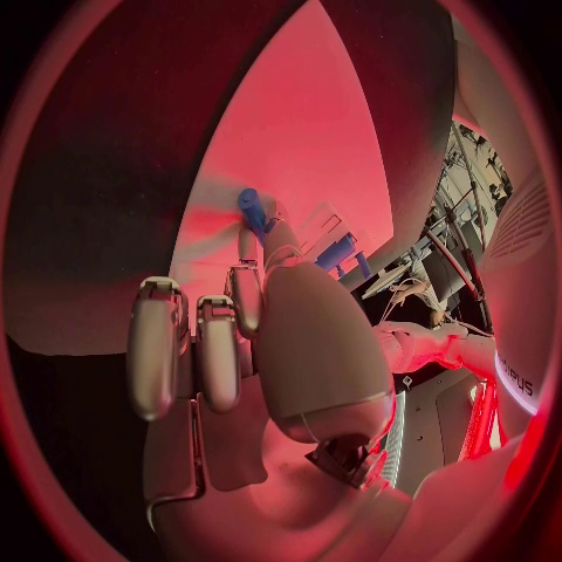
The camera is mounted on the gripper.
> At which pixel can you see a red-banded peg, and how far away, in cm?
not in this picture
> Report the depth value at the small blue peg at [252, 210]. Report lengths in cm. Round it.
10 centimetres
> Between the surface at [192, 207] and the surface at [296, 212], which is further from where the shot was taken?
the surface at [296, 212]
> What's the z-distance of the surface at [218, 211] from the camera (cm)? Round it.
11 centimetres
